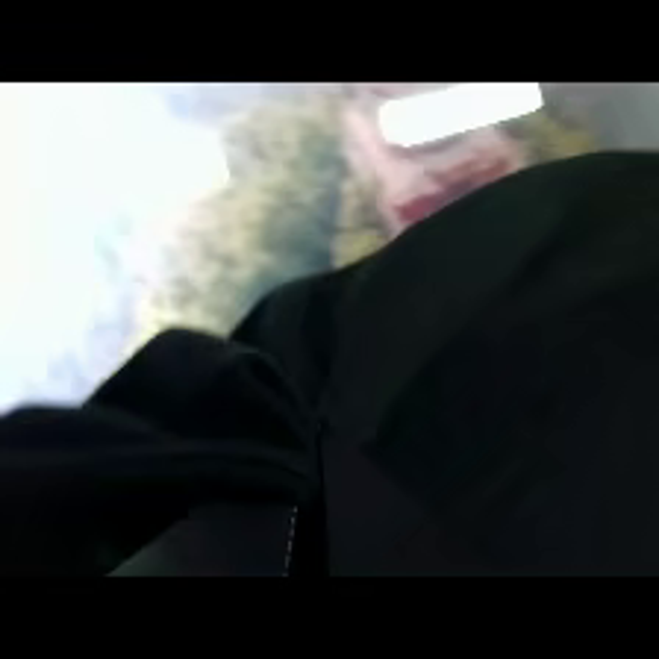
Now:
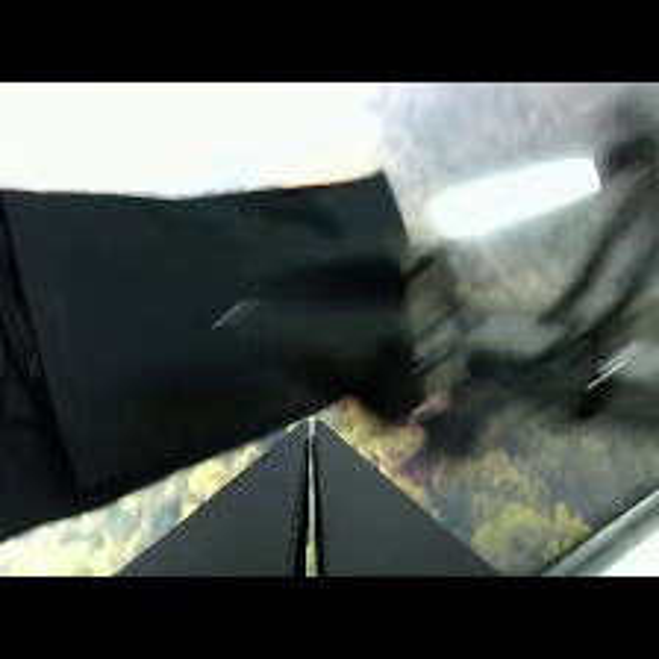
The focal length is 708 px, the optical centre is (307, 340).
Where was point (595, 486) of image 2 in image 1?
out of view
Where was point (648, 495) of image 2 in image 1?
out of view
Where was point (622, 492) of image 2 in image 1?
out of view
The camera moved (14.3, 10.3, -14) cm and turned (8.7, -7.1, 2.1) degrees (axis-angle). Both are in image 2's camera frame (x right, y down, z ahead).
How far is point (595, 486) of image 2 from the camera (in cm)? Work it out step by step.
In image 1: out of view, so can't triangulate
Depth: about 66.2 cm
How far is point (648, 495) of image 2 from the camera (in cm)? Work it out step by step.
In image 1: out of view, so can't triangulate
Depth: about 69.4 cm
